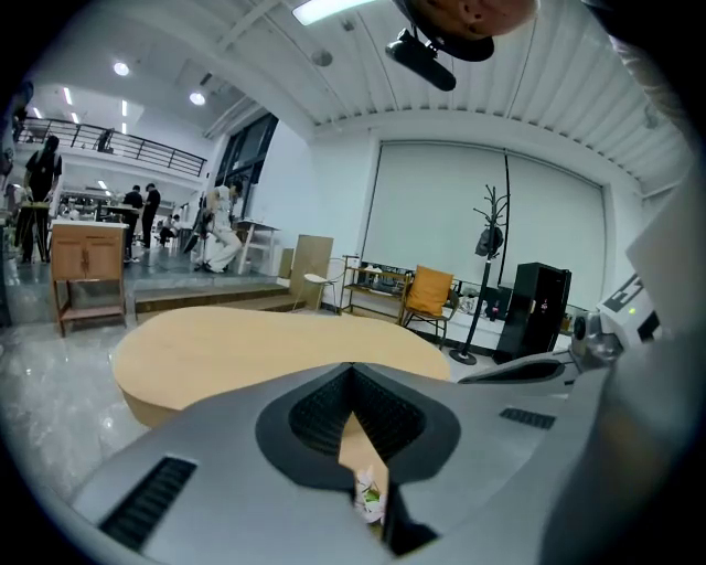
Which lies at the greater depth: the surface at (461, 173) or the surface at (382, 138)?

the surface at (382, 138)

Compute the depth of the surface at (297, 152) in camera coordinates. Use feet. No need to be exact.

8 ft

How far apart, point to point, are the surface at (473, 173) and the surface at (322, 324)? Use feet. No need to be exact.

8 ft

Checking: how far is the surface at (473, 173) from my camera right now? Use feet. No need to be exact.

5 ft

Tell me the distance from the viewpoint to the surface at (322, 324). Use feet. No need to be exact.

2 ft

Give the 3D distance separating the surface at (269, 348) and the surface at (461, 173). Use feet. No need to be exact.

9 ft

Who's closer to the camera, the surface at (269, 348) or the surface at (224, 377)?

the surface at (224, 377)

